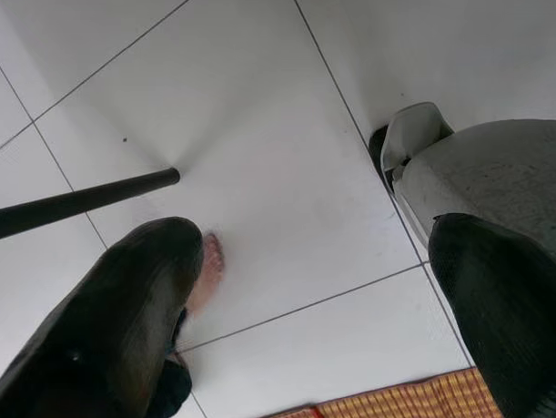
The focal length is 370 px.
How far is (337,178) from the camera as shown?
0.583 m

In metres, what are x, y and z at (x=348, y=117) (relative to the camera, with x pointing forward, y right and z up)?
(0.556, 0.106, 0.138)

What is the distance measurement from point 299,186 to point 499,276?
20.90 inches

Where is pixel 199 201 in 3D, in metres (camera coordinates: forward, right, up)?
(0.633, -0.134, 0.013)

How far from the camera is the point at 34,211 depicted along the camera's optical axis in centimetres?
35.7

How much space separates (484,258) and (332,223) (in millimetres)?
532

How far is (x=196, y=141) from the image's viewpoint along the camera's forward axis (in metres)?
0.607

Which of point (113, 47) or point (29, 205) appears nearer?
point (29, 205)

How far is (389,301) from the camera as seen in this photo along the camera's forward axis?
61.8 centimetres

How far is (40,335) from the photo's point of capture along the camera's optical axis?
2.40 inches

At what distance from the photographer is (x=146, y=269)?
0.072 metres

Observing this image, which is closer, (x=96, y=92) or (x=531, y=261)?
(x=531, y=261)

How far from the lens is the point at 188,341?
72.8 cm

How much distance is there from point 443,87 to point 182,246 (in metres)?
0.532

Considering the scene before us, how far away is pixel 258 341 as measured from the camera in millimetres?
694

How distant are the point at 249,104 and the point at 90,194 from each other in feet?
0.893

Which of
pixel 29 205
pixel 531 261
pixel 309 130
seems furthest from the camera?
pixel 309 130

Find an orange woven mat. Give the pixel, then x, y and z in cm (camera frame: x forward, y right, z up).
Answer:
(399, 403), at (65.8, 22.0, -35.2)
